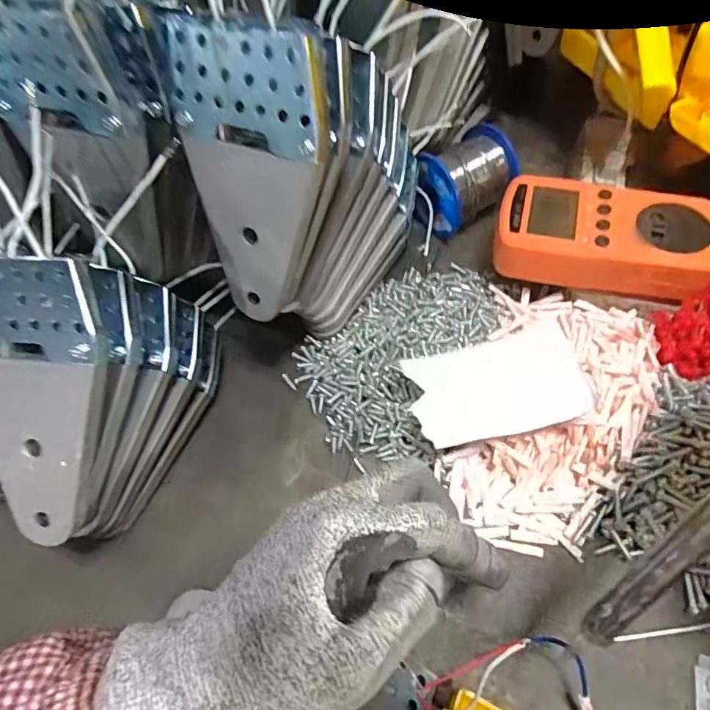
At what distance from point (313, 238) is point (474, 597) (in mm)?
210

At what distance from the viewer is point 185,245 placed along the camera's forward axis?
0.281 meters

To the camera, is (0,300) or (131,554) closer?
(0,300)

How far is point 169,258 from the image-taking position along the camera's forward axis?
276mm

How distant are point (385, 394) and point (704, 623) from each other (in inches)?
8.03

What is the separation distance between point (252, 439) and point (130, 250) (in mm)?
134

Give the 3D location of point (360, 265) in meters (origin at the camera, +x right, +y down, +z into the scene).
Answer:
(0.004, -0.059, 0.321)

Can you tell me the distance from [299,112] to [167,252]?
12.3cm

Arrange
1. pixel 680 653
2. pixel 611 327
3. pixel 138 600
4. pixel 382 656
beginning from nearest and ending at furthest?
pixel 382 656 < pixel 680 653 < pixel 138 600 < pixel 611 327

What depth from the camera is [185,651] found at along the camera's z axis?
0.587ft

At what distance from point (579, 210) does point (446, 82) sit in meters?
0.135

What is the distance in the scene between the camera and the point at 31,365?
21.2cm

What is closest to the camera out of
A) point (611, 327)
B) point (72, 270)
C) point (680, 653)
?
point (72, 270)

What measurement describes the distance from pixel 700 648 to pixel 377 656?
0.186 metres

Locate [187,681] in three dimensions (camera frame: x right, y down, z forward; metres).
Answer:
(-0.060, 0.117, 0.173)

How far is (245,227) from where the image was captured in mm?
234

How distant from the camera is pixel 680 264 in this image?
0.924 feet

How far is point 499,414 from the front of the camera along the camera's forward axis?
0.891ft

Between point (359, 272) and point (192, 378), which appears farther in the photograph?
point (359, 272)

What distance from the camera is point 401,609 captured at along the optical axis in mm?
174

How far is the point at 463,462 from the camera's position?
11.19 inches

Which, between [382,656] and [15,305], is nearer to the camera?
[382,656]

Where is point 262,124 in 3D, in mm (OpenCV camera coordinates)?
(-38, -95, 199)
